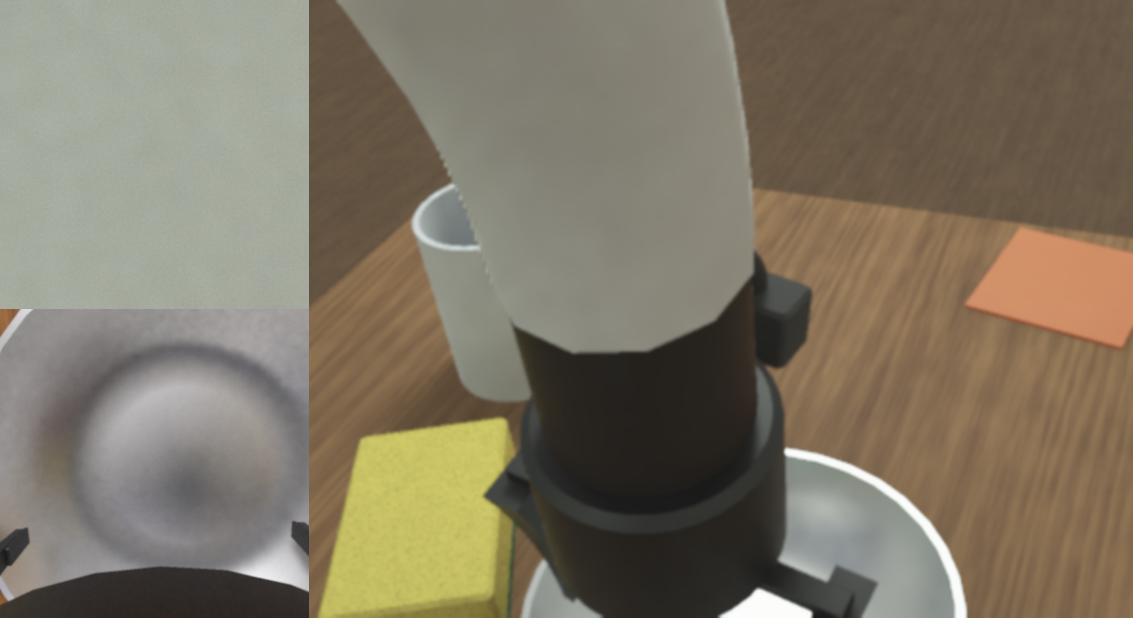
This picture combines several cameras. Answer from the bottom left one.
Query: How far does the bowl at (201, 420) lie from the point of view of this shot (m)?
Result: 0.147 m
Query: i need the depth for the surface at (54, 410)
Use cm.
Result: 14.4 cm
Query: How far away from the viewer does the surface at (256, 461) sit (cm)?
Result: 14.7 cm
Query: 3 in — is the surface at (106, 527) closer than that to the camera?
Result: no
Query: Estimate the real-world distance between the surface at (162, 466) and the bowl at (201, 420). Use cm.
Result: 2.8 cm
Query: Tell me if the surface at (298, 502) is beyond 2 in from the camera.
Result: yes
